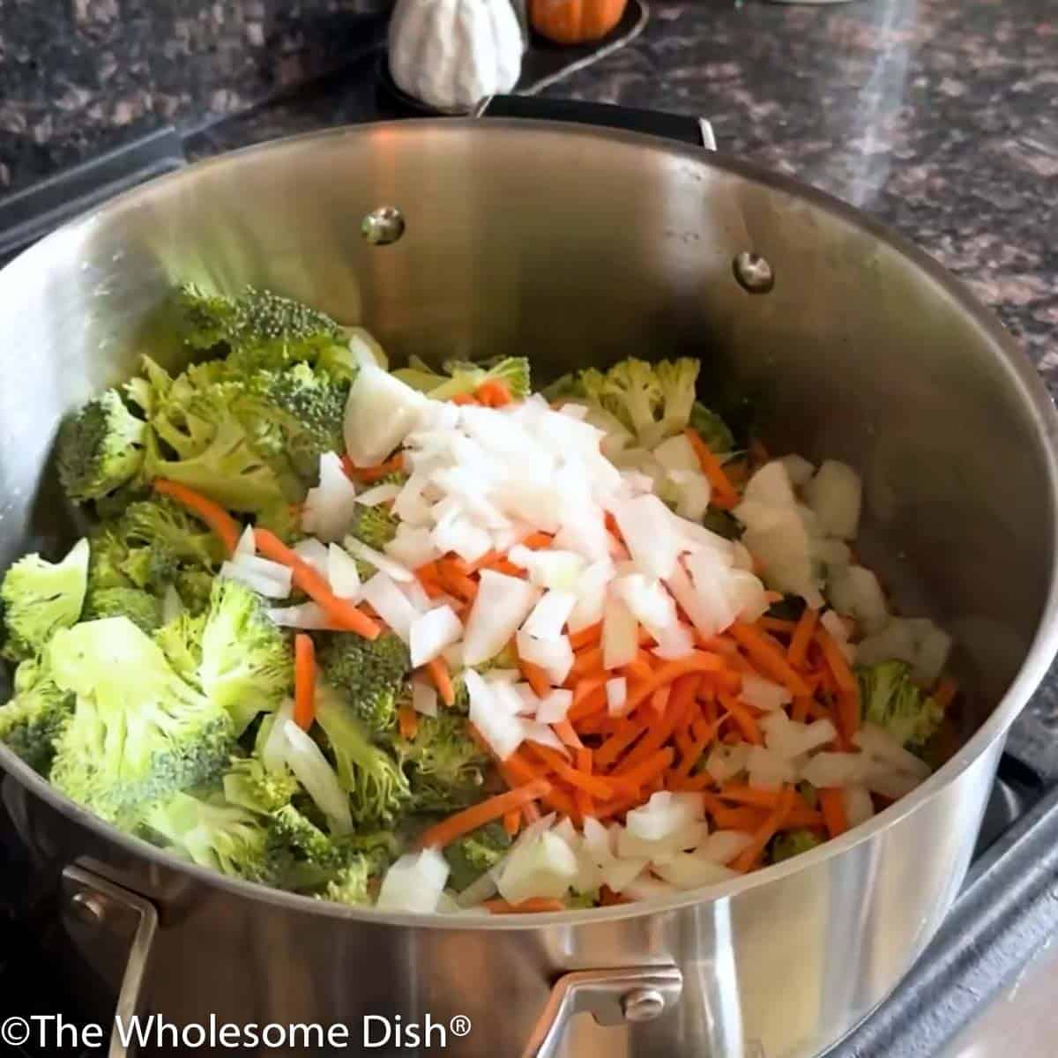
What distance separates the onion piece at (316, 778) from the camera?
[1] 20.6 centimetres
[2] 97.7 centimetres
[3] 58.2 centimetres
[4] 34.6 centimetres
Answer: [3]
Depth to the broccoli floret at (129, 723), please.
[1] 81.1 centimetres
[2] 55.8 centimetres
Answer: [2]
Is the surface at (584, 350) farther from the camera than the shredded carrot at (481, 814)?
[1] No
[2] Yes
Answer: [2]
distance from the shredded carrot at (481, 814) to the broccoli floret at (129, 723)?
[1] 9.5 centimetres
[2] 17.1 centimetres
Answer: [1]
Where along the depth axis is the surface at (300, 228), counting from the camera?
[1] 123.8 centimetres
[2] 35.2 centimetres
[3] 66.0 centimetres
[4] 232.3 centimetres
Answer: [3]
distance the surface at (64, 2) and the onion piece at (316, 778)
[1] 105.4 centimetres
[2] 52.8 centimetres
[3] 26.5 centimetres
Answer: [3]
What's the depth of the surface at (64, 2) in this frame?
[1] 133.0 centimetres
[2] 68.0 centimetres
Answer: [2]
What's the distance from my viewpoint to the surface at (22, 376)?
[1] 39.6 centimetres
[2] 61.4 centimetres
[3] 95.3 centimetres
Answer: [2]
